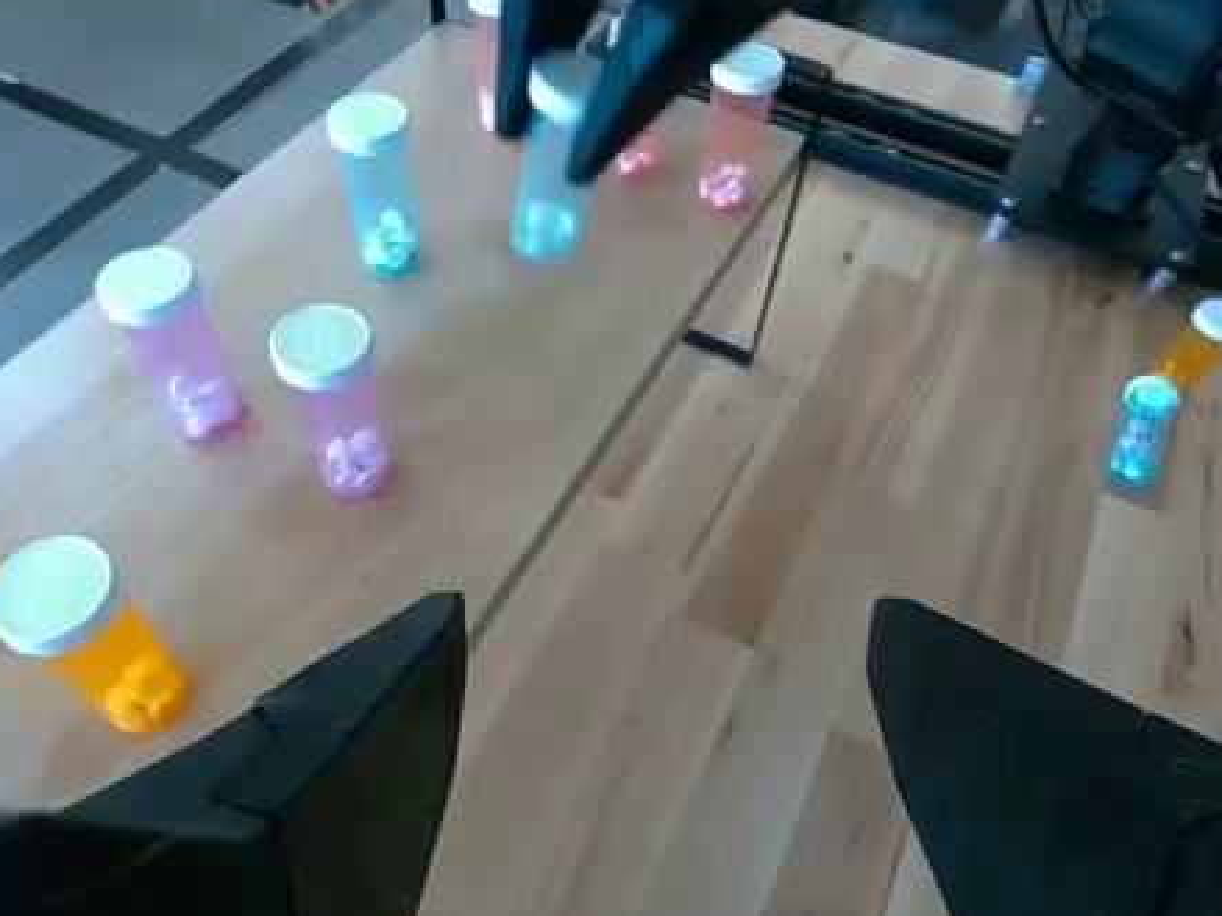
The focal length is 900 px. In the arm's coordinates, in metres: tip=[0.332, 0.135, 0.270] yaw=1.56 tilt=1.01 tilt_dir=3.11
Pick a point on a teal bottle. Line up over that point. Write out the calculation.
Teal bottle: at (541, 182)
Going straight down, the gripper lands: below the image
Offset right in the image ~ -0.029 m
Offset up in the image ~ 0.204 m
Image right, in the arm's axes = (cos(yaw), sin(yaw)) = (cos(1.56), sin(1.56)) = (0.011, 1.000)
Image up, in the arm's axes = (-sin(yaw), cos(yaw)) = (-1.000, 0.011)
Move = offset right * image right + offset up * image up = -0.029 * (0.011, 1.000) + 0.204 * (-1.000, 0.011) = (-0.204, -0.027) m
Goal = tip + move = (0.332, 0.135) + (-0.204, -0.027) = (0.128, 0.108) m
Length of the move = sqrt((-0.204)**2 + (-0.027)**2) = 0.206 m
Lined up already (within 0.02 m)? 0.206 >= 0.02, so no
